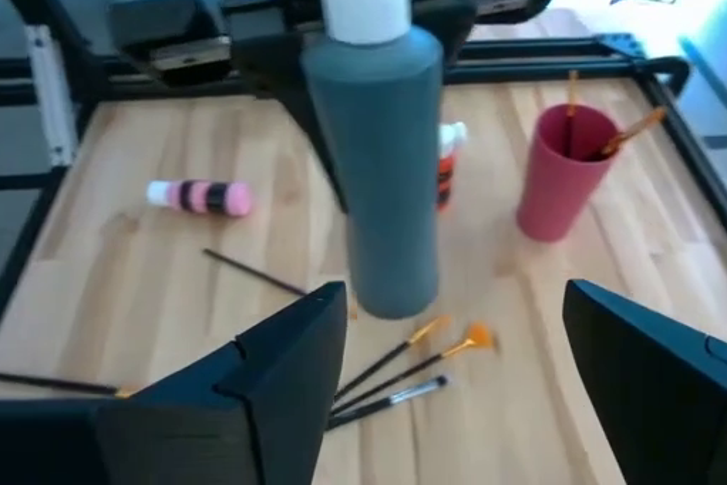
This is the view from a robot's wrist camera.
Input: Would it be accurate to say the pink cup is farther from the camera than the dark grey paint bottle @ (373, 73)?
Output: yes
Input: If the pink cup tows the dark grey paint bottle @ (373, 73) behind it, which way is the pair heading in the image, right or left?
Output: right
Input: Were the wrist camera rolled upside down about its lens axis, would the dark grey paint bottle @ (373, 73) show up to the left or right of the pink cup?
Output: right
